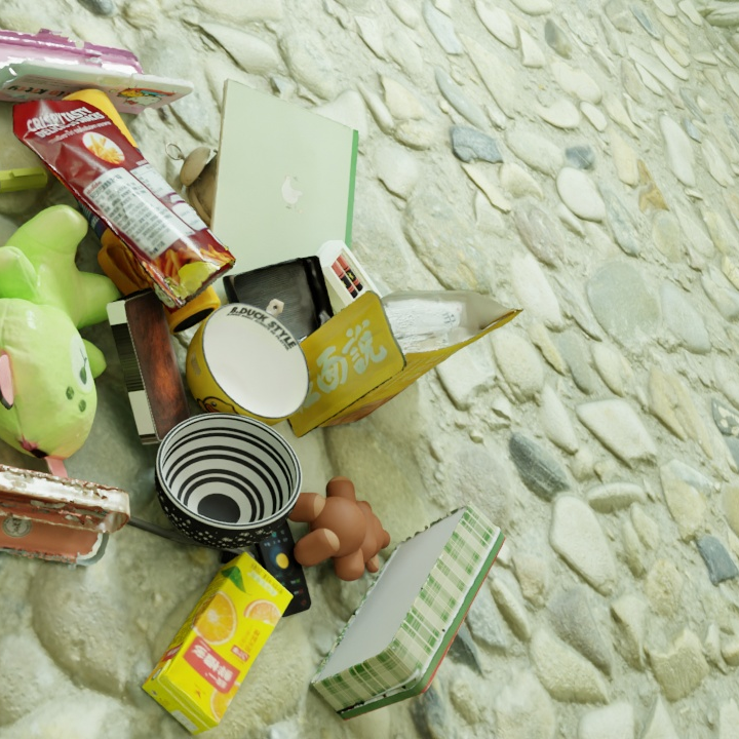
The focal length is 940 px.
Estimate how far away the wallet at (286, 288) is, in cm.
94.4
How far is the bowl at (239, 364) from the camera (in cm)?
86.4
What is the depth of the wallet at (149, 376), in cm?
80.0
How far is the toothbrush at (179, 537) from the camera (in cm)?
77.8
